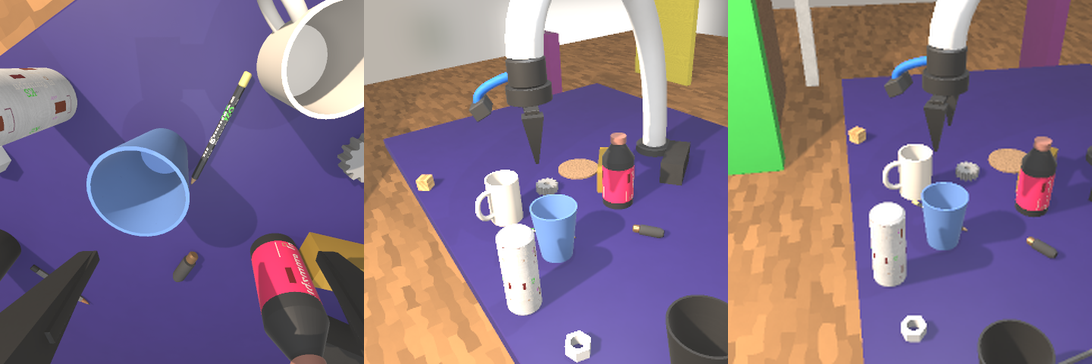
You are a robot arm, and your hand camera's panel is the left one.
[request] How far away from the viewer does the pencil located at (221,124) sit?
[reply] 23.6 centimeters.
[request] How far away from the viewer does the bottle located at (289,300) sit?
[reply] 21.4 centimeters.
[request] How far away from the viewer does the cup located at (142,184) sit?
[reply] 24.9 centimeters.
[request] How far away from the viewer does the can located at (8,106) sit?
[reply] 17.0 centimeters.
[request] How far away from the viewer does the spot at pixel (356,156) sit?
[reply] 22.1 centimeters.
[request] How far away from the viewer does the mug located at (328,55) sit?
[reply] 19.6 centimeters.
